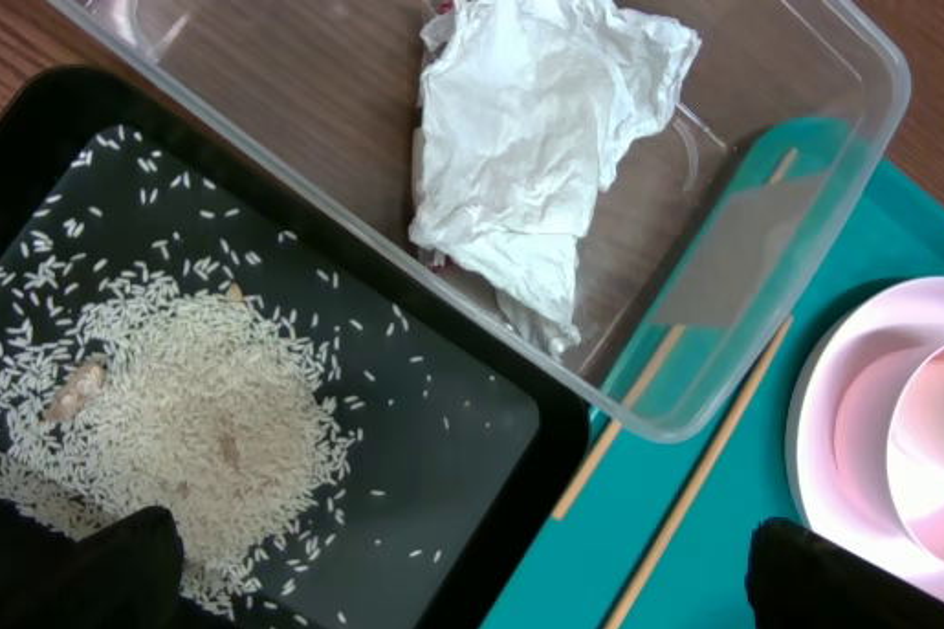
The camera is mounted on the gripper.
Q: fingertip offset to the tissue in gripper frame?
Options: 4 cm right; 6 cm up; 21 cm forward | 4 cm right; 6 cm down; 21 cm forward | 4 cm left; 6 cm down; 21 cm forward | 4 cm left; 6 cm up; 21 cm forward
4 cm right; 6 cm up; 21 cm forward
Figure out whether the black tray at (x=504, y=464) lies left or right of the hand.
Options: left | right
right
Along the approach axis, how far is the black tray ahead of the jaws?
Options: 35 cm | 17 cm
17 cm
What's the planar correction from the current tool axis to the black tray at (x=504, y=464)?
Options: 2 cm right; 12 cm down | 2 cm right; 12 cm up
2 cm right; 12 cm down
